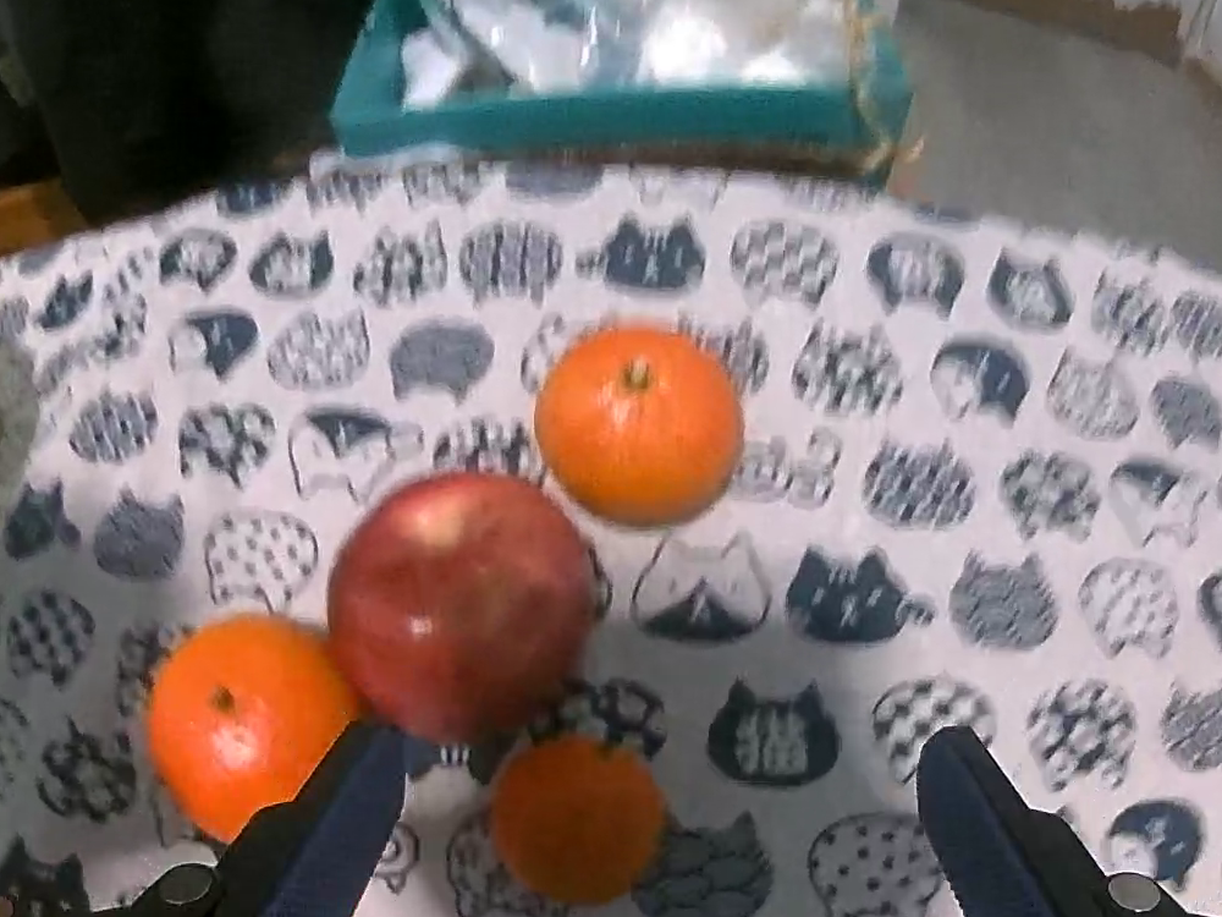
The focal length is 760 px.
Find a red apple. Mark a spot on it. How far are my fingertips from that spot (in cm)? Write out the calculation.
Where the fingertips would meet: at (663, 745), depth ≈ 12.9 cm
Red apple: at (461, 592), depth ≈ 17.1 cm
Ahead = object depth - fingertip depth = 17.1 - 12.9 = 4.2 cm
Right of the fingertips ≈ -4.6 cm
Down from the fingertips ≈ -2.4 cm
Straight-line distance = √(ahead² + right² + down²) = √(4.2² + (-4.6)² + (-2.4)²) = 6.7 cm
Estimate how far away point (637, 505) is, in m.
0.220
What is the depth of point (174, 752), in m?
0.164
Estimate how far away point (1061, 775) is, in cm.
20.9
